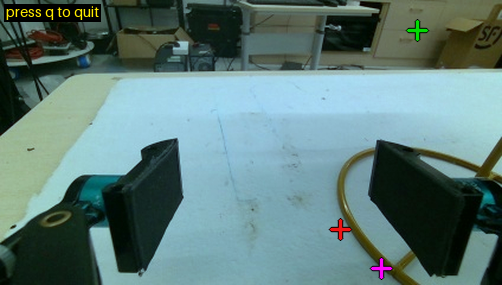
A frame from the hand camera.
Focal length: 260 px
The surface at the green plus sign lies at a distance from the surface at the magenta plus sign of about three hundred thirty-four centimetres.
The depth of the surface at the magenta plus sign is fifteen centimetres.
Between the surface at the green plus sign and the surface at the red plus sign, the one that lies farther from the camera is the surface at the green plus sign.
